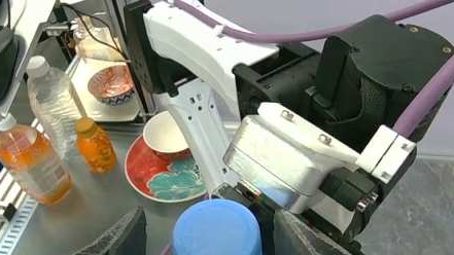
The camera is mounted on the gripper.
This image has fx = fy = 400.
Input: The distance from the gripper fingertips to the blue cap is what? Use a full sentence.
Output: From the end effector fingertips to the blue cap it is 1.1cm.
